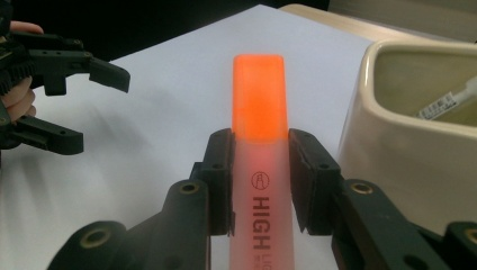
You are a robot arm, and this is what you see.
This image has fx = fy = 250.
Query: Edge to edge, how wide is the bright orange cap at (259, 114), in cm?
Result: 1.9 cm
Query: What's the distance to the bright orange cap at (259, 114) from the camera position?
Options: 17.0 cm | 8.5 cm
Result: 8.5 cm
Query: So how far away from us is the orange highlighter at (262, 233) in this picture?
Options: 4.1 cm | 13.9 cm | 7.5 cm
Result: 7.5 cm
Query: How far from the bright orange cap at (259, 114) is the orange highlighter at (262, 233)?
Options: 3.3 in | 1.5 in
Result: 1.5 in
